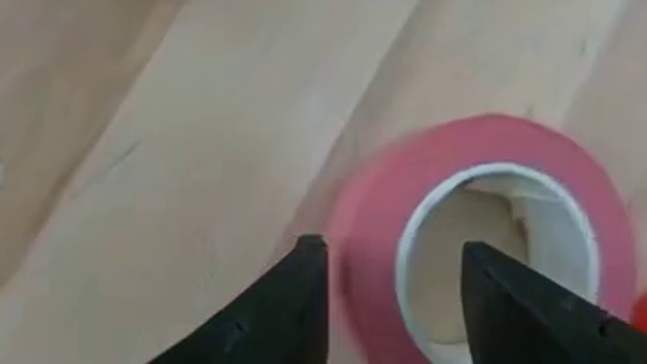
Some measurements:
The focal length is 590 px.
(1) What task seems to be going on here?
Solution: Grasping a roll of tape
(2) For this image, determine the depth of point (x=595, y=243). I need it in inches. Return JSON.
Solution: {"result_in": 5.0}
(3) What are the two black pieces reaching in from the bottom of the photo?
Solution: Gripper fingers
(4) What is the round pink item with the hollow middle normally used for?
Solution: Sticking or sealing things
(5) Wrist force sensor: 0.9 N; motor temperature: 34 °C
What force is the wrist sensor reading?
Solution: The wrist force sensor reads 0.9 N.
